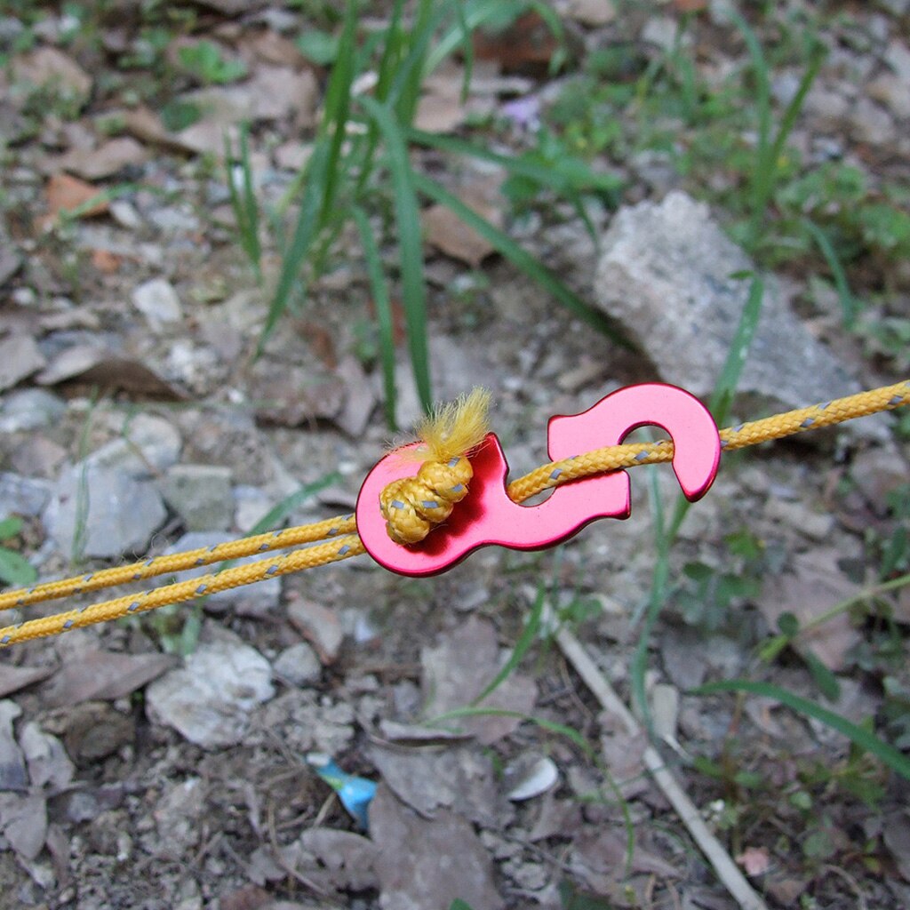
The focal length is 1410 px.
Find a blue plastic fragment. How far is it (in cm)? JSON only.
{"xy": [346, 787], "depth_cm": 29.1}
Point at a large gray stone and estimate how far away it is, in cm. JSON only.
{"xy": [706, 308], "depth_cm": 36.6}
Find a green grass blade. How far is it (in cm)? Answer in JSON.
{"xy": [684, 505], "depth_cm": 31.9}
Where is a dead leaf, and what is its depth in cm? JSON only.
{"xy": [107, 374], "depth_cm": 34.7}
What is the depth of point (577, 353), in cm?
37.8
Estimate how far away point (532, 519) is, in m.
0.24
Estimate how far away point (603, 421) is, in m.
0.25
